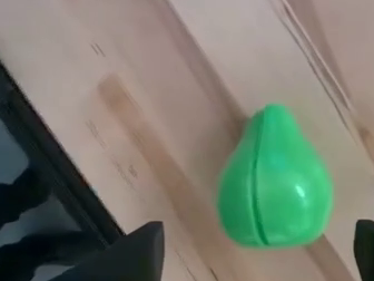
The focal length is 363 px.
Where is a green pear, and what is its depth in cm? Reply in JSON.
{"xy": [275, 180], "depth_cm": 13.1}
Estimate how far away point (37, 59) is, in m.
0.19
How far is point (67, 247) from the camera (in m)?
0.21
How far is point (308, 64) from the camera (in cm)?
16.6
